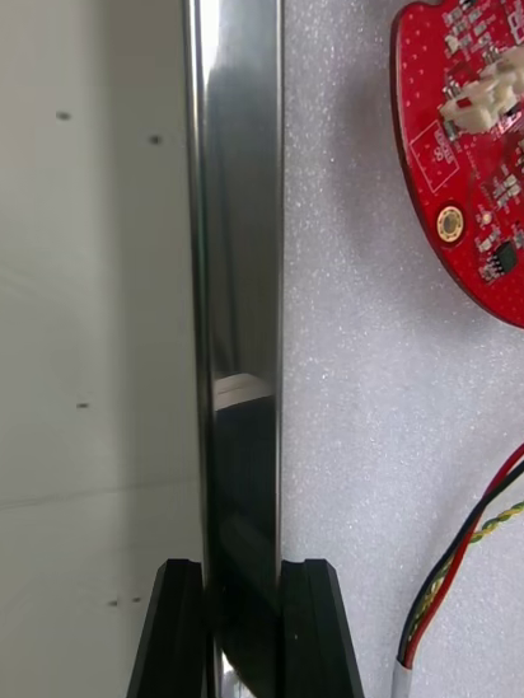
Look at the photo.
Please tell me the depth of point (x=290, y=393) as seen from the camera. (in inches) 5.5
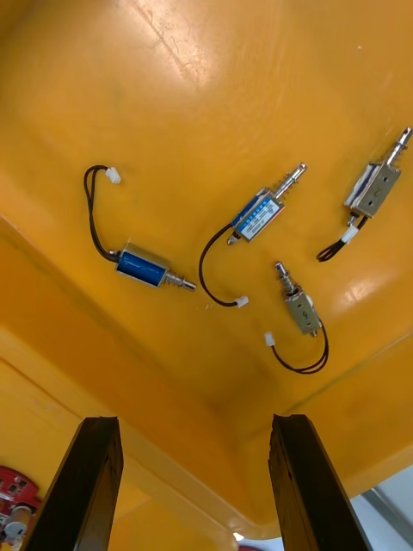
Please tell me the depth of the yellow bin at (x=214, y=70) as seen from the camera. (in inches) 7.0
